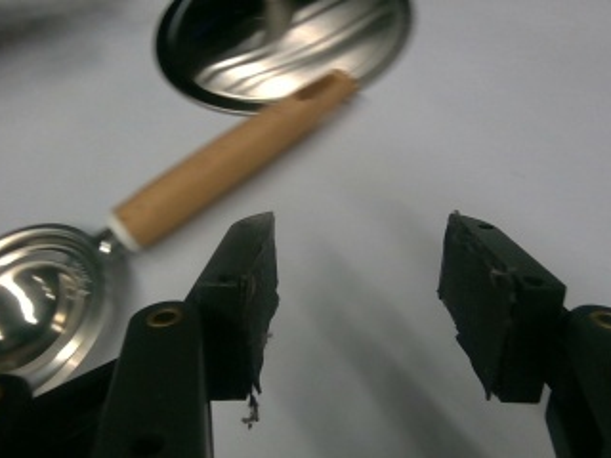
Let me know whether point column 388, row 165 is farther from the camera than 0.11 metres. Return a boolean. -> true
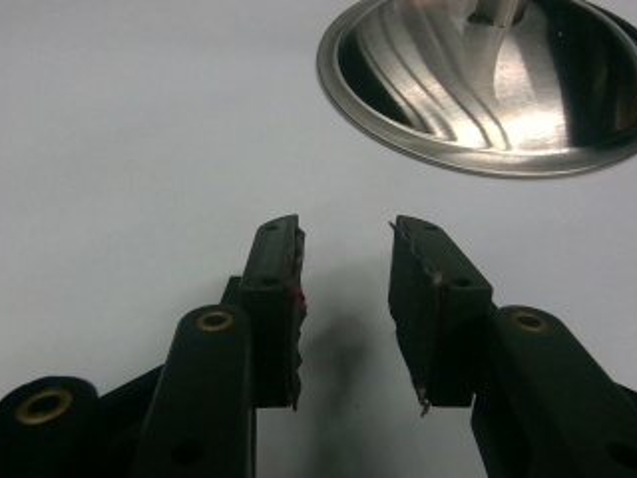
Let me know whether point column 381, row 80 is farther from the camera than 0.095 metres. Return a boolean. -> true
